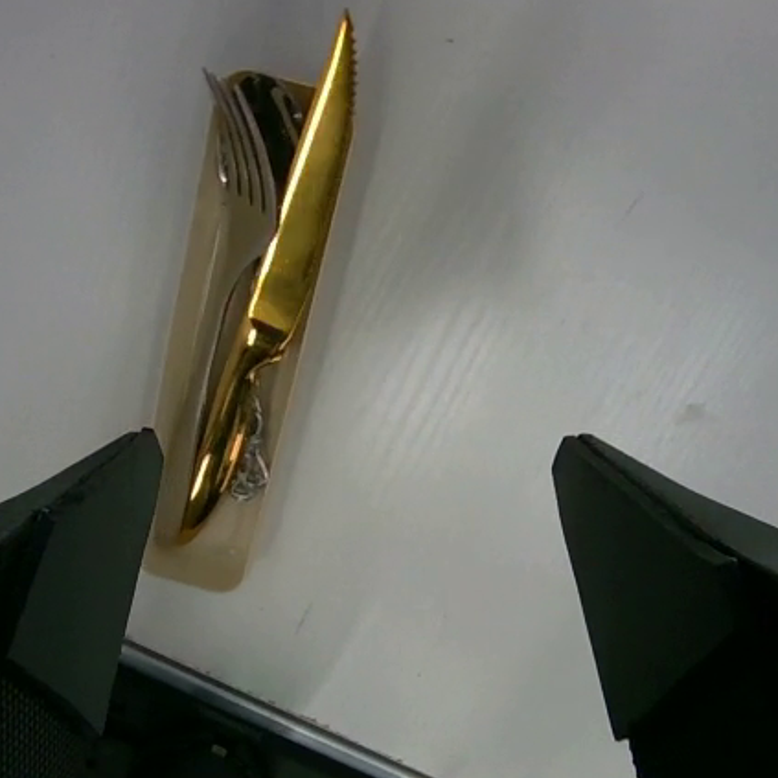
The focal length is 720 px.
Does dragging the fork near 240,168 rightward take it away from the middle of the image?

no

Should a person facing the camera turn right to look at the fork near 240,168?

yes

